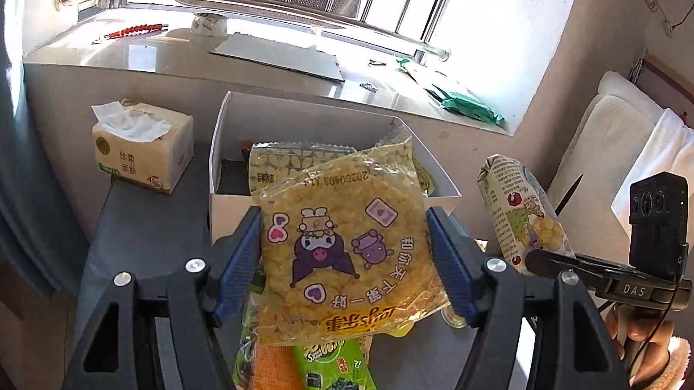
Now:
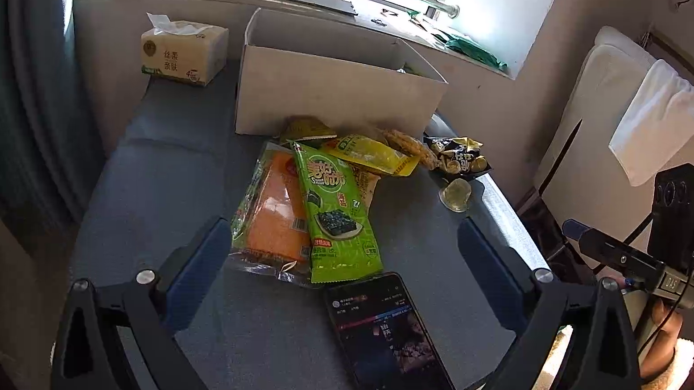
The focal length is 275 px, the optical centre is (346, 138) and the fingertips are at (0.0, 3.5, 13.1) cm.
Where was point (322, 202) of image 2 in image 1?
[322, 379]
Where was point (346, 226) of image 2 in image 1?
out of view
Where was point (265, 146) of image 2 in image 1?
[248, 300]
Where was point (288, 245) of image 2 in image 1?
out of view
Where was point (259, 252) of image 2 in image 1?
out of view
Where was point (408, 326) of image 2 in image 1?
out of view
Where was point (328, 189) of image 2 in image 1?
[326, 359]
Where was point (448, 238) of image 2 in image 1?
[453, 359]
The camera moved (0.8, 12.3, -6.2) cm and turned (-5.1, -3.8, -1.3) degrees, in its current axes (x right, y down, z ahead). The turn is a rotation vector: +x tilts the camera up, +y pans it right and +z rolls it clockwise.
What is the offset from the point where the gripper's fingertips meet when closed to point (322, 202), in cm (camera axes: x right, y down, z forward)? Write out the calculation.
Match in image 1: (322, 379)
Lens distortion: too large to triangulate
Estimated depth ~ 23.5 cm
Right of the camera = (x - centre x) * depth / focal length = (322 - 346) * 23.5 / 275 = -2.1 cm
Down from the camera = (y - centre y) * depth / focal length = (202 - 138) * 23.5 / 275 = 5.5 cm
From the fingertips = (right, down, depth) - fingertips = (-2.1, 5.5, 23.5) - (0.0, 3.5, 13.1) = (-2.1, 2.0, 10.4) cm
Would closing now pinch that exact spot? no
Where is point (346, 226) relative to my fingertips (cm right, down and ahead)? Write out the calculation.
Match in image 1: out of view, so can't triangulate
Estimated depth ~ 23.7 cm
Right of the camera ~ 0.0 cm
Down from the camera ~ 7.9 cm
From the fingertips = (right, down, depth) - fingertips = (0.0, 7.9, 23.7) - (0.0, 3.5, 13.1) = (0.0, 4.4, 10.6) cm
Would closing now pinch that exact spot? no
